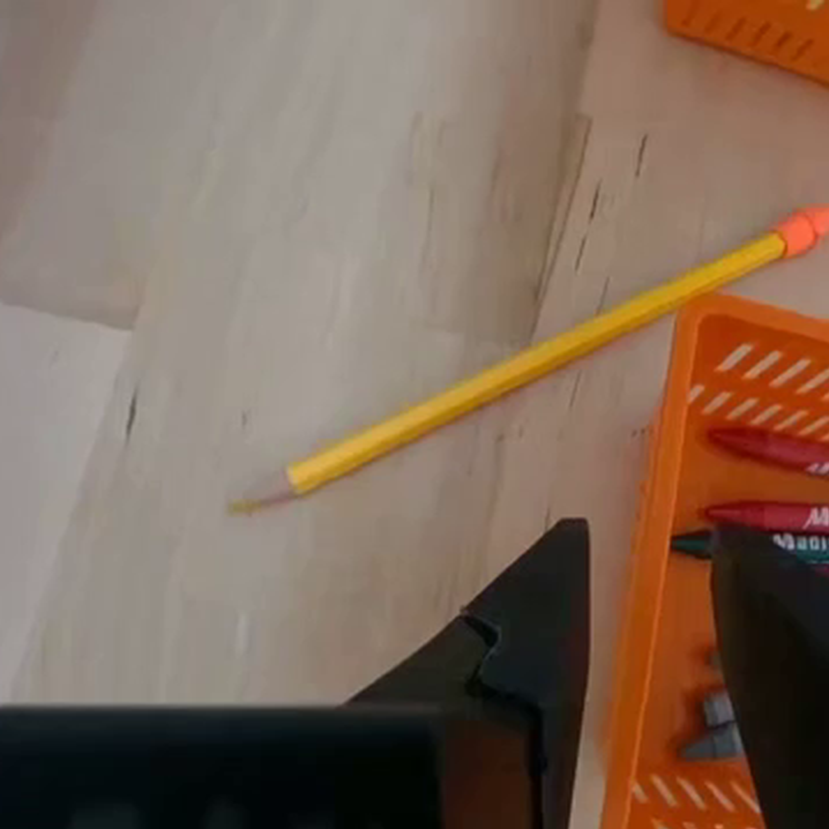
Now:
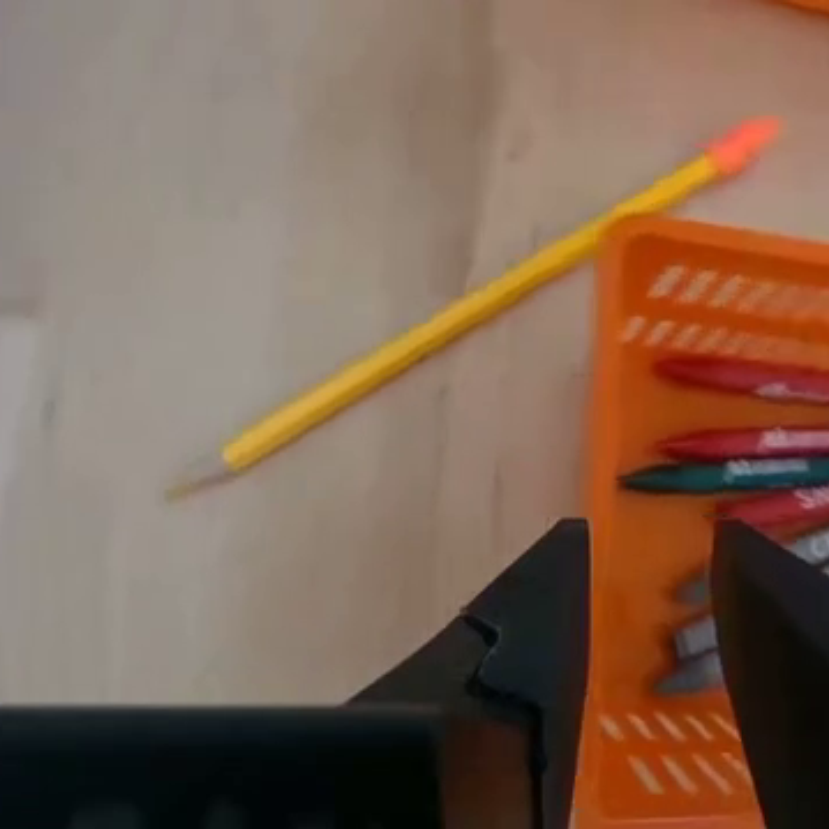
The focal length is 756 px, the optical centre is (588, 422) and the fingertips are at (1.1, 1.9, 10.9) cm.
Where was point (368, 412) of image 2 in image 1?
[431, 449]
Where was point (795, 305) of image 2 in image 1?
out of view
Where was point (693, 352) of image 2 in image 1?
[750, 424]
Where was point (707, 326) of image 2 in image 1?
[766, 402]
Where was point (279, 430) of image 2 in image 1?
[346, 458]
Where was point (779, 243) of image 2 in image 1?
out of view
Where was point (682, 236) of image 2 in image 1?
[753, 319]
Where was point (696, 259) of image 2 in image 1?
[762, 341]
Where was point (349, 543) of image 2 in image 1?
[400, 576]
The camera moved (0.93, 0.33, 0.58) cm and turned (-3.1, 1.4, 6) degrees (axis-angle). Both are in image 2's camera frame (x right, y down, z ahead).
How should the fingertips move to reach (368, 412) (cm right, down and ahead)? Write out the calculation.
In image 1: (431, 449)
Lens distortion: small
Without the rotation = (431, 449) rotated by (3.1, -1.4, -6) degrees = (413, 425)
Shift in x = 413 - 368 = 45 px
Pixels from centre = 413 - 588 = -175 px
Depth = (focal length * move right - pixels from centre * move ahead) / shift = (756 * 0.93 - (-175) * 0.58) / 45 = (703.08 - (-101.5)) / 45 = 804.58 / 45 = 17.9 cm
Right of the camera = (x - centre x) * depth / focal length = (368 - 588) * 17.9 / 756 = -5.2 cm
Down from the camera = (y - centre y) * depth / focal length = (412 - 422) * 17.9 / 756 = -0.2 cm
Offset = (right, down, depth) - fingertips = (-5.2, -0.2, 17.9) - (1.1, 1.9, 10.9) = (-6.3, -2.1, 7.0) cm
If I closed now, would that point be between the fingertips? no
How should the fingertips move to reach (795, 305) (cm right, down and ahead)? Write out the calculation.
In image 1: out of view, so can't triangulate
Depth ~ 17.2 cm
Right of the camera = (x - centre x) * depth / focal length = (795 - 588) * 17.2 / 756 = 4.7 cm
Down from the camera = (y - centre y) * depth / focal length = (305 - 422) * 17.2 / 756 = -2.7 cm
Offset = (right, down, depth) - fingertips = (4.7, -2.7, 17.2) - (1.1, 1.9, 10.9) = (3.6, -4.6, 6.3) cm
If I closed now, would that point be between the fingertips? no
